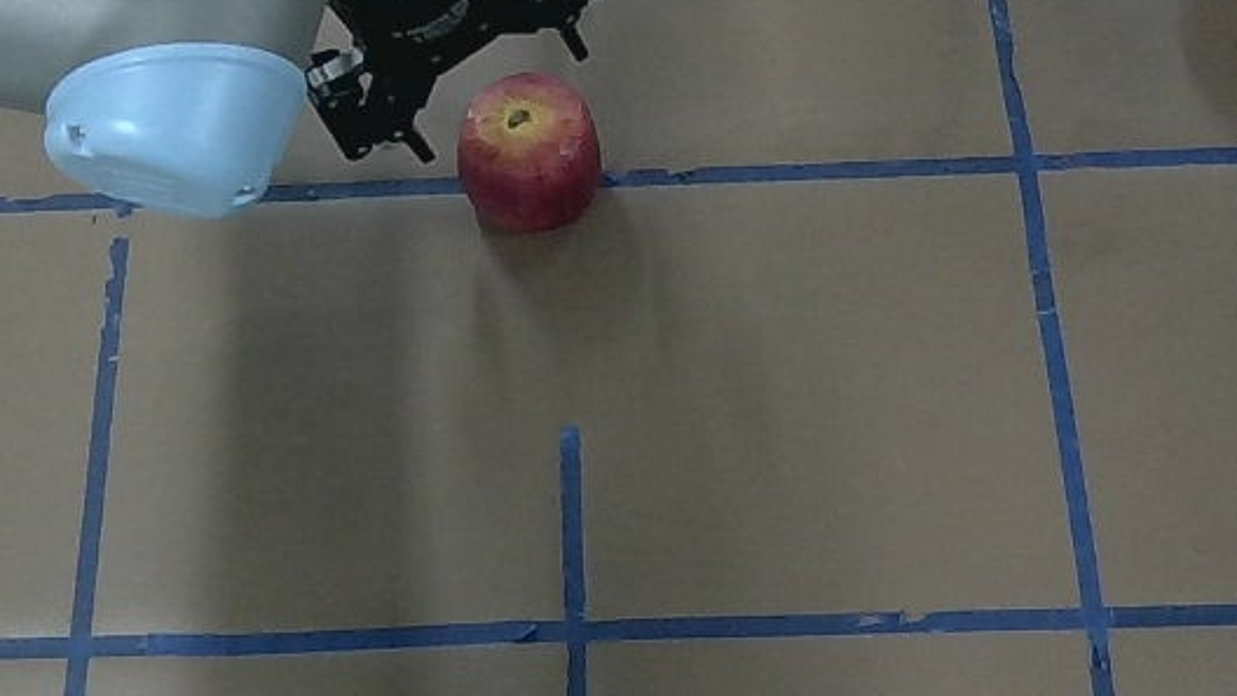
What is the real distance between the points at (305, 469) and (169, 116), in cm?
35.6
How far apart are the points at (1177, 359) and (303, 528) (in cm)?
44.8
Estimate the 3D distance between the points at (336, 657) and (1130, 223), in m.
0.465
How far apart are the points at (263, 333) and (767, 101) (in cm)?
30.0
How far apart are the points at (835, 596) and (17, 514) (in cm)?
41.0
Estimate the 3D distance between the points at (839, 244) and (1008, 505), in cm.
15.7
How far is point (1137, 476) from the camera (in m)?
0.802
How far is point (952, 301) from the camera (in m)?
0.843
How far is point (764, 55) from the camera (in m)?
0.909
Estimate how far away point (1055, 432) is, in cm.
81.3
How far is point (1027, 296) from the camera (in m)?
0.841
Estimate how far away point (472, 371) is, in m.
0.840
